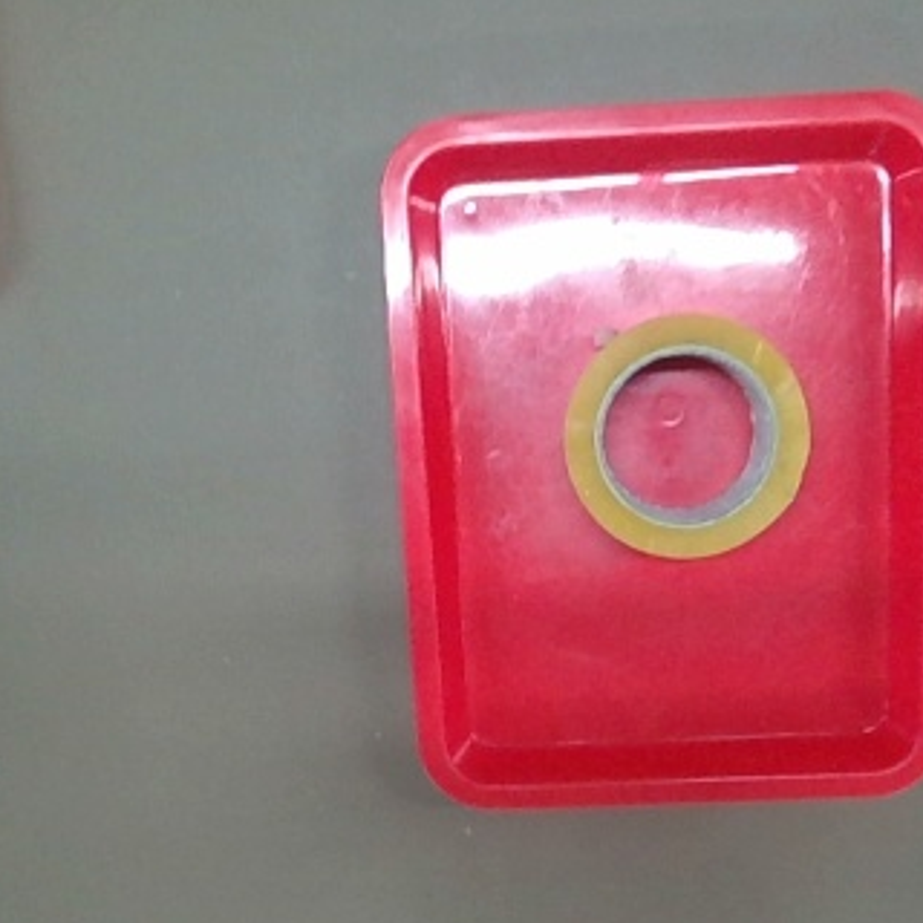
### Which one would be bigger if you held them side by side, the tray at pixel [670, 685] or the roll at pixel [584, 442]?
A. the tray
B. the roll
A

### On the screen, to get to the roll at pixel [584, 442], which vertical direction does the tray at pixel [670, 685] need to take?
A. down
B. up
B

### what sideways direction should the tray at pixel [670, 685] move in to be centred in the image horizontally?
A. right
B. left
B

